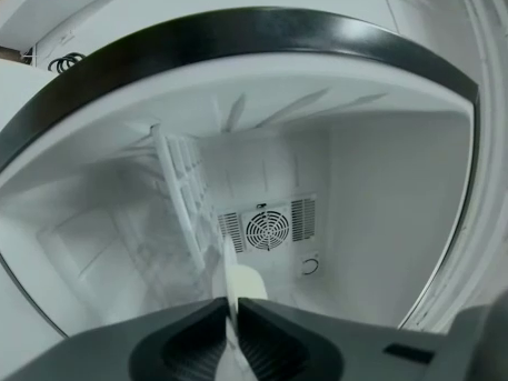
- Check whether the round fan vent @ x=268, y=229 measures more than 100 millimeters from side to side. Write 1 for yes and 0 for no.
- 0
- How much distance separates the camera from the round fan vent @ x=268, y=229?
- 296 millimeters
